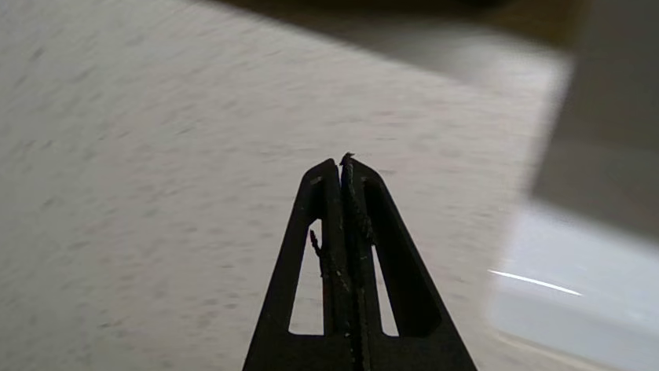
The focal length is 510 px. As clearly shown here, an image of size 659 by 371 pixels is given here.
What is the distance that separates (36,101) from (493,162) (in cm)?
22.5

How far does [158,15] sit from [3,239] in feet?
0.439

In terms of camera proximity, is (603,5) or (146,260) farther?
(603,5)

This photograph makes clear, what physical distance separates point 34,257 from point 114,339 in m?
0.057

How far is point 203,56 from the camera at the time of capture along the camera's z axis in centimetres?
24.4

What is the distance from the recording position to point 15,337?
0.241 m

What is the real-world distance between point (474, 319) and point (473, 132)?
93 millimetres

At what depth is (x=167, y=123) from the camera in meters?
0.244

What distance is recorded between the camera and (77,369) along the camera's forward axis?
0.244 meters

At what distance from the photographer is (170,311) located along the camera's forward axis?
0.246 meters

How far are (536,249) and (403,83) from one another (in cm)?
20.7

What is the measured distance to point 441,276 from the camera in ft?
0.842

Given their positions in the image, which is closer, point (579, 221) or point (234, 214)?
point (234, 214)

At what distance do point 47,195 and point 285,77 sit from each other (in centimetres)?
13.0

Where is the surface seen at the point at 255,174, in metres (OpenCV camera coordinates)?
(-0.037, -0.005, 0.247)

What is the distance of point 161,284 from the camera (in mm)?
245

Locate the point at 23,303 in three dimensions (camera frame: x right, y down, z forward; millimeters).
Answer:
(-153, 58, 241)

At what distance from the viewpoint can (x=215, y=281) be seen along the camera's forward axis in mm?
247

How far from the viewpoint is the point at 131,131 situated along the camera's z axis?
24.3cm

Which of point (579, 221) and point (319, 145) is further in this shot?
point (579, 221)

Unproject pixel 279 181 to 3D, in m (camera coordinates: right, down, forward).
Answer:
(-0.025, -0.002, 0.249)
